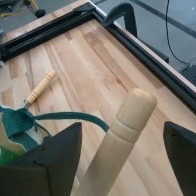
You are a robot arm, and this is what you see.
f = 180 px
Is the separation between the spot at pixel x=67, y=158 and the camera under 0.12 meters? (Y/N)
Y
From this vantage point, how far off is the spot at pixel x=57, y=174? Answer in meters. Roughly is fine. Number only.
0.07
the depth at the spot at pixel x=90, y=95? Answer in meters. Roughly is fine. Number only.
0.37
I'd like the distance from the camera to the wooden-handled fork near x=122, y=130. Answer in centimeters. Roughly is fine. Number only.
9
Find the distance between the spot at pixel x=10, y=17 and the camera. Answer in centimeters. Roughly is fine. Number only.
317
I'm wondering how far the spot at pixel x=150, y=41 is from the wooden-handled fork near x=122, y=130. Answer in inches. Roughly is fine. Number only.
72
